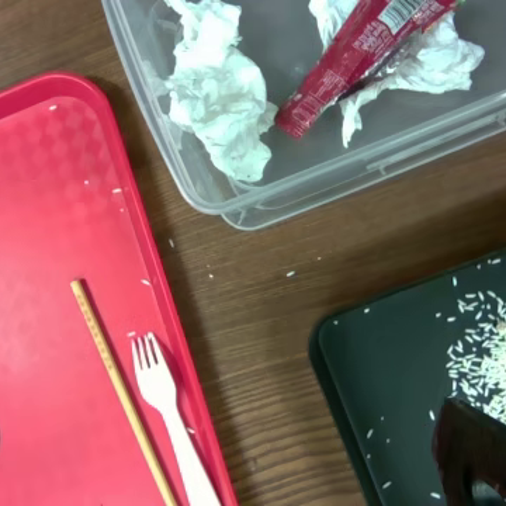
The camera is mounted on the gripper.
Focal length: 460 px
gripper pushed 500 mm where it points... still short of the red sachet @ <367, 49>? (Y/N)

N

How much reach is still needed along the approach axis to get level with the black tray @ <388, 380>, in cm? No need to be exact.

Still 18 cm.

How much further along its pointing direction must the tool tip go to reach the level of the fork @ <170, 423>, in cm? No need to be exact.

17 cm from the fingertips.

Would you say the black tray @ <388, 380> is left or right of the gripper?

Should be right.

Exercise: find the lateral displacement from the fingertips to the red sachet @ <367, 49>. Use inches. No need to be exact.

4 in to the right, approximately.

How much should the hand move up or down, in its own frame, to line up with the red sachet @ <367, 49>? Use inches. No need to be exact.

Go 3 in up.

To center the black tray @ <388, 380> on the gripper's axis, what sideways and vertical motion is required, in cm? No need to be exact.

It's 12 cm to the right and 14 cm down.

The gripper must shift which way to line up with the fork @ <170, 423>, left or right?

Left for the fork @ <170, 423>.

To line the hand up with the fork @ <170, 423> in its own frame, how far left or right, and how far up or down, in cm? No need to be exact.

The sideways and vertical offset from the gripper's axis to the fork @ <170, 423> is 3 cm to the left and 18 cm down.

